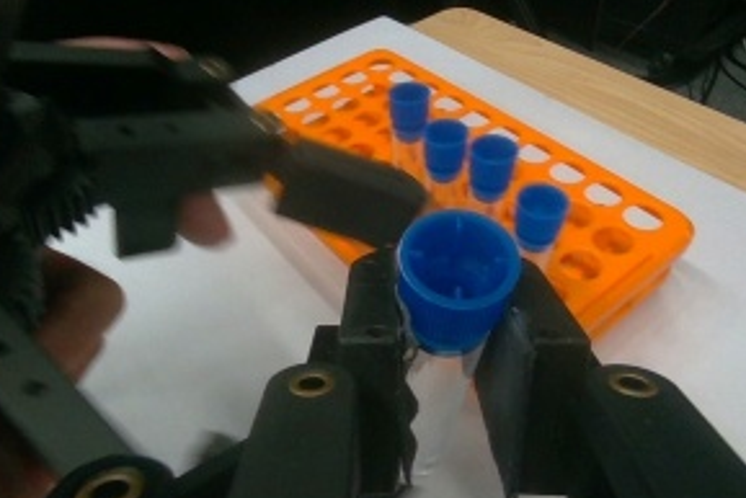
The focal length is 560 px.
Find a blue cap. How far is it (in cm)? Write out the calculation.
Pixel: (543, 207)
Edge pixels: (516, 209), (560, 224)
Apparent span = √((560 − 516)² + (224 − 209)²) = 46 px
Actual span ≈ 1.4 cm
Depth = focal length × actual span / apparent span = 560 × 1.4 / 46 = 17.0 cm
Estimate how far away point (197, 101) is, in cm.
14.5
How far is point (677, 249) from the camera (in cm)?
25.2
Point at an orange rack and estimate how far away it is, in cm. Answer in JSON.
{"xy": [625, 236], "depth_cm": 25.6}
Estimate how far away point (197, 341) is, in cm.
29.5
